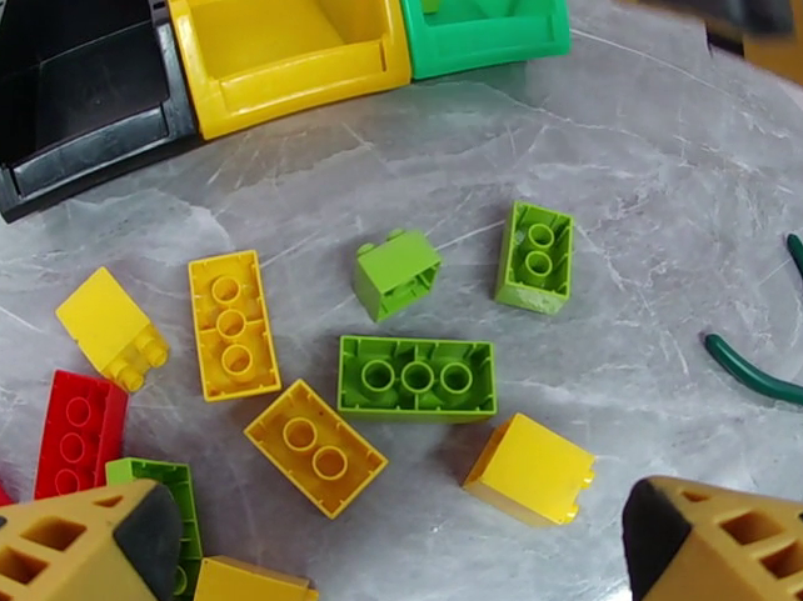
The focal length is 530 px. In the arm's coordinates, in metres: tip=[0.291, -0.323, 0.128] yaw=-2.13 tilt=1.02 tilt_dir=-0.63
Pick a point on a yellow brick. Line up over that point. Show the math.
Yellow brick: pixel (237, 591)
Spot straight below the gripper: (374, 527)
Offset right in the picture ≈ -0.051 m
Offset up in the picture ≈ -0.030 m
Picture right, in the arm's axes = (cos(yaw), sin(yaw)) = (cos(-2.13), sin(-2.13)) = (-0.531, -0.848)
Picture up, in the arm's axes = (-sin(yaw), cos(yaw)) = (0.848, -0.531)
Move = offset right × picture right + offset up × picture up = -0.051 × (-0.531, -0.848) + (-0.030) × (0.848, -0.531) = (0.002, 0.059) m
Goal = tip + move = (0.291, -0.323) + (0.002, 0.059) = (0.293, -0.264) m
Length of the move = √(0.002² + 0.059²) = 0.059 m
Lined up before moving (within 0.02 m)? 0.059 ≥ 0.02, so no
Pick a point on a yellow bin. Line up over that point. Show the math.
Yellow bin: pixel (285, 9)
Spot straight below the gripper: (374, 527)
Offset right in the picture ≈ -0.075 m
Offset up in the picture ≈ 0.328 m
Picture right, in the arm's axes = (cos(yaw), sin(yaw)) = (cos(-2.13), sin(-2.13)) = (-0.531, -0.848)
Picture up, in the arm's axes = (-sin(yaw), cos(yaw)) = (0.848, -0.531)
Move = offset right × picture right + offset up × picture up = -0.075 × (-0.531, -0.848) + 0.328 × (0.848, -0.531) = (0.318, -0.111) m
Goal = tip + move = (0.291, -0.323) + (0.318, -0.111) = (0.609, -0.434) m
Length of the move = √(0.318² + (-0.111)²) = 0.337 m
Lined up before moving (within 0.02 m)? 0.337 ≥ 0.02, so no
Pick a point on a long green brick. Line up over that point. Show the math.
Long green brick: pixel (393, 377)
Spot straight below the gripper: (374, 527)
Offset right in the picture ≈ 0.005 m
Offset up in the picture ≈ 0.060 m
Picture right, in the arm's axes = (cos(yaw), sin(yaw)) = (cos(-2.13), sin(-2.13)) = (-0.531, -0.848)
Picture up, in the arm's axes = (-sin(yaw), cos(yaw)) = (0.848, -0.531)
Move = offset right × picture right + offset up × picture up = 0.005 × (-0.531, -0.848) + 0.060 × (0.848, -0.531) = (0.048, -0.036) m
Goal = tip + move = (0.291, -0.323) + (0.048, -0.036) = (0.339, -0.359) m
Length of the move = √(0.048² + (-0.036)²) = 0.060 m
Lined up before moving (within 0.02 m)? 0.060 ≥ 0.02, so no
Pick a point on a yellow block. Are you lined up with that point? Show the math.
Yellow block: pixel (118, 337)
Spot straight below the gripper: (374, 527)
Offset right in the picture ≈ -0.110 m
Offset up in the picture ≈ 0.064 m
Picture right, in the arm's axes = (cos(yaw), sin(yaw)) = (cos(-2.13), sin(-2.13)) = (-0.531, -0.848)
Picture up, in the arm's axes = (-sin(yaw), cos(yaw)) = (0.848, -0.531)
Move = offset right × picture right + offset up × picture up = -0.110 × (-0.531, -0.848) + 0.064 × (0.848, -0.531) = (0.113, 0.059) m
Goal = tip + move = (0.291, -0.323) + (0.113, 0.059) = (0.404, -0.264) m
Length of the move = √(0.113² + 0.059²) = 0.127 m
Lined up (within 0.02 m)? 0.127 ≥ 0.02, so no
